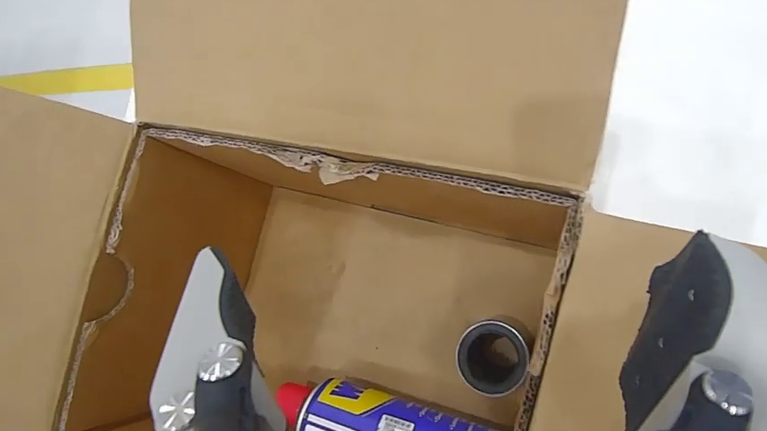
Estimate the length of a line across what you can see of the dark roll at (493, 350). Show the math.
Physical span ≈ 5.4 cm
Opposite edges: (493, 319), (493, 396)
Span in the image = 396 - 319 = 77 px
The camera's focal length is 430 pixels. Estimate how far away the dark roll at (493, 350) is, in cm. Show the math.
Depth = focal length · physical span / span in the image = 430 · 5.4 / 77 = 30.2 cm
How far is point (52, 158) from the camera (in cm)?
28.8
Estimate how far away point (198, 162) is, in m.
0.342
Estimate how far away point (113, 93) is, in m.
1.398
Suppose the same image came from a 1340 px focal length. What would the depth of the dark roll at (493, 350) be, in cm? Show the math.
Depth = focal length · physical span / span in the image = 1340 · 5.4 / 77 = 94.0 cm
